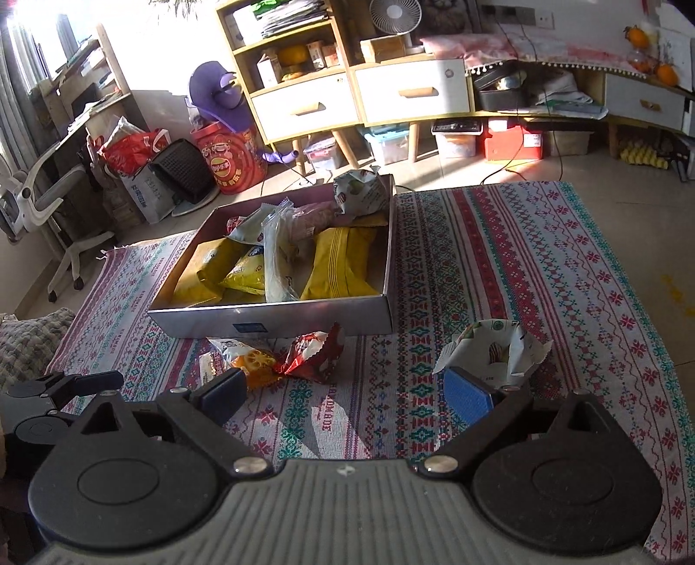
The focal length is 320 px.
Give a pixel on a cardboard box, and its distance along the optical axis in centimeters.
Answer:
(278,320), 25.9 centimeters

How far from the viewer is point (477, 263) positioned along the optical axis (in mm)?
288

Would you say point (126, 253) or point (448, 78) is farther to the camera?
point (448, 78)

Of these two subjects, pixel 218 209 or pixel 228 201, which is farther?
pixel 228 201

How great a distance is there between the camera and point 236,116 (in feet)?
3.55

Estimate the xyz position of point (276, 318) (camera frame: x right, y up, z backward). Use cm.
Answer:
(-5.5, -1.9, -25.9)

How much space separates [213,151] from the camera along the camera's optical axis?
117.9 cm

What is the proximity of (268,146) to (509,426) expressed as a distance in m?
1.48

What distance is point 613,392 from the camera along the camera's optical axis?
0.17 meters

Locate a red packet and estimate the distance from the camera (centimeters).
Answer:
[313,352], 21.2 centimeters

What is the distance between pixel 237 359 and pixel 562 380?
0.790ft

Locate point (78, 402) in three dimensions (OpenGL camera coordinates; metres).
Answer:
(-0.336, -0.135, -0.288)

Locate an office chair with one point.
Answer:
(48, 209)

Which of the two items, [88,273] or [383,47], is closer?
[383,47]

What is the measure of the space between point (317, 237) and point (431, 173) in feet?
2.87

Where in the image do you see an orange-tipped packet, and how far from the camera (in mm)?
[243,354], 237 mm

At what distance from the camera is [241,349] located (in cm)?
24.3

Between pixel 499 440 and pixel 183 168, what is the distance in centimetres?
156.6

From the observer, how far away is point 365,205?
318mm

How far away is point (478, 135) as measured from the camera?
39.00 inches

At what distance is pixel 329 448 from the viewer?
0.665 feet

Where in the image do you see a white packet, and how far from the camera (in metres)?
[493, 350], 0.185 metres
